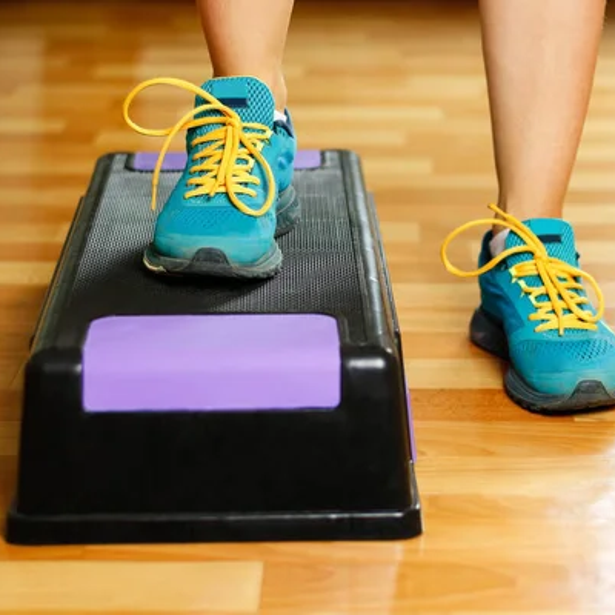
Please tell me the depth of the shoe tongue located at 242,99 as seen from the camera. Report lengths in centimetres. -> 157.0 centimetres
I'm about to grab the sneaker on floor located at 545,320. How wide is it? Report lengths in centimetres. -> 10.2 centimetres
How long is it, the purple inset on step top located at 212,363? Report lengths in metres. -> 0.174 metres
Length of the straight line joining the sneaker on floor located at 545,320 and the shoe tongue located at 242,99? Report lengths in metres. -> 0.295 metres
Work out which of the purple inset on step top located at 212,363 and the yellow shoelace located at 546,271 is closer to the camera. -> the purple inset on step top
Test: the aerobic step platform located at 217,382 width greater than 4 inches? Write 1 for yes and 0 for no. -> 1
